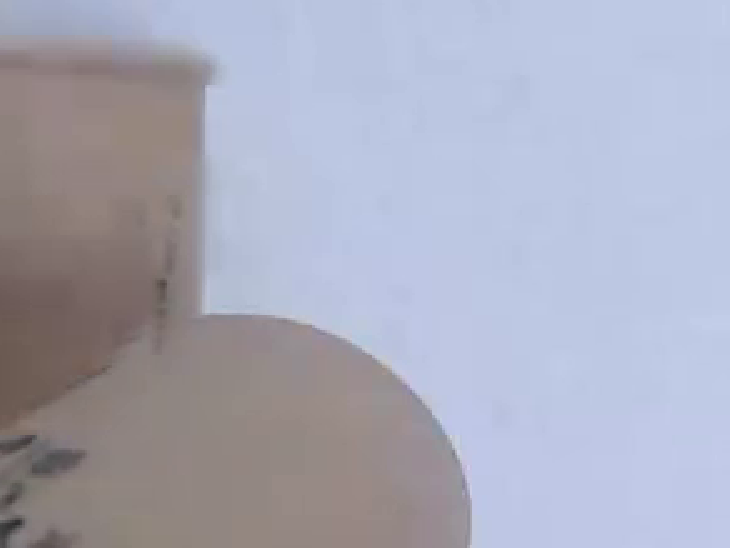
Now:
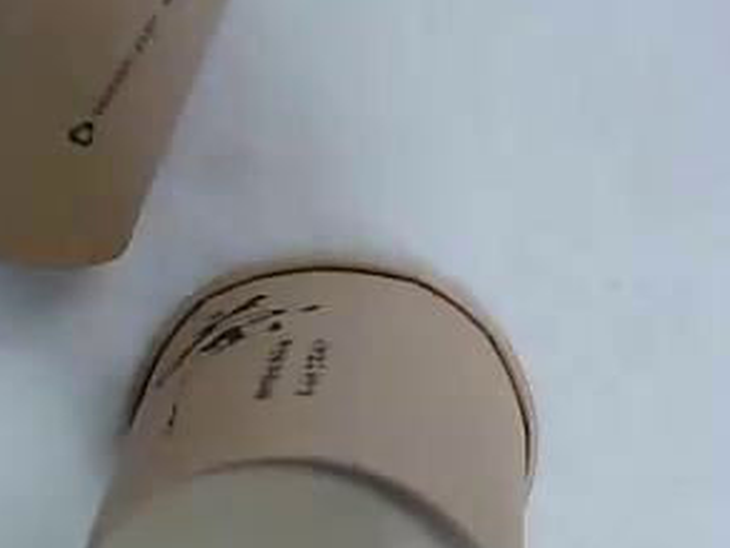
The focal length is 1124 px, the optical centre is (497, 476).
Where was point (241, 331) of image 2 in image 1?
moved
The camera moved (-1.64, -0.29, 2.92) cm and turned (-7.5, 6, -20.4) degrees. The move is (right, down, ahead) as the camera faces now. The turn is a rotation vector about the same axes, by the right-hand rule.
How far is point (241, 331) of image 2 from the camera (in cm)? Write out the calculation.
Same point in image 1: it moved, so can't triangulate
Depth ~ 18.3 cm
